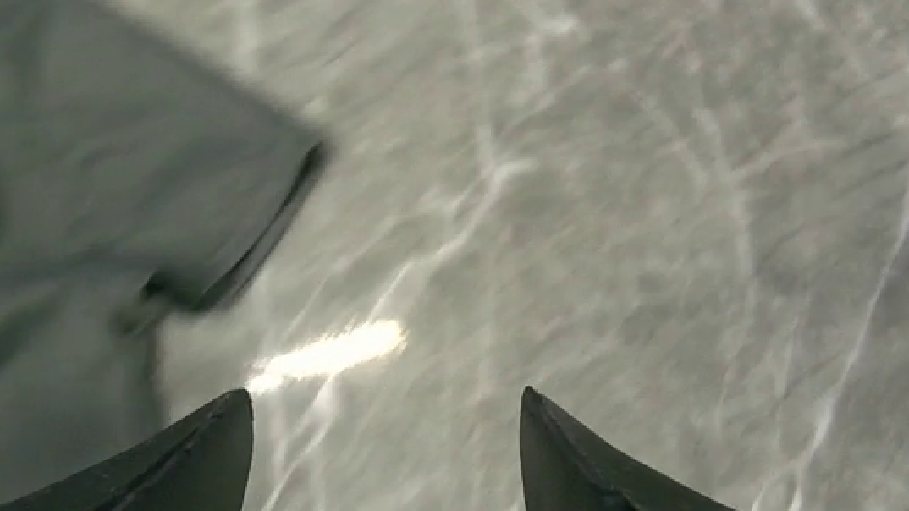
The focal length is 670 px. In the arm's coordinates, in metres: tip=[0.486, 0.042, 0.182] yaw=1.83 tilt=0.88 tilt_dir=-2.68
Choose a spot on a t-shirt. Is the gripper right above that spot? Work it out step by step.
T-shirt: at (60, 175)
Where the gripper would land: (484, 357)
Error right in the image ≈ -0.225 m
Error up in the image ≈ 0.094 m
Image right, in the arm's axes = (cos(yaw), sin(yaw)) = (cos(1.83), sin(1.83)) = (-0.256, 0.967)
Image up, in the arm's axes = (-sin(yaw), cos(yaw)) = (-0.967, -0.256)
Move = error right × image right + error up × image up = -0.225 × (-0.256, 0.967) + 0.094 × (-0.967, -0.256) = (-0.033, -0.242) m
New position = tip + move = (0.486, 0.042) + (-0.033, -0.242) = (0.453, -0.200) m
Length of the move = √((-0.033)² + (-0.242)²) = 0.244 m
Lined up (within 0.02 m)? 0.244 ≥ 0.02, so no
